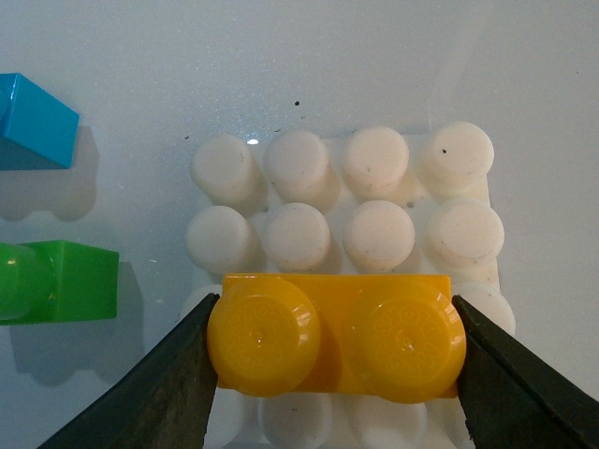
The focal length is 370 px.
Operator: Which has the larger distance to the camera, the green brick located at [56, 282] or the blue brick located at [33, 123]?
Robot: the blue brick
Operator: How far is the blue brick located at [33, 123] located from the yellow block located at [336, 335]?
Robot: 0.168 m
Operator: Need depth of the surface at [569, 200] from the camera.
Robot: 0.156 m
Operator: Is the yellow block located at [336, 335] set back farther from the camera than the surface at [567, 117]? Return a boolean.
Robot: false
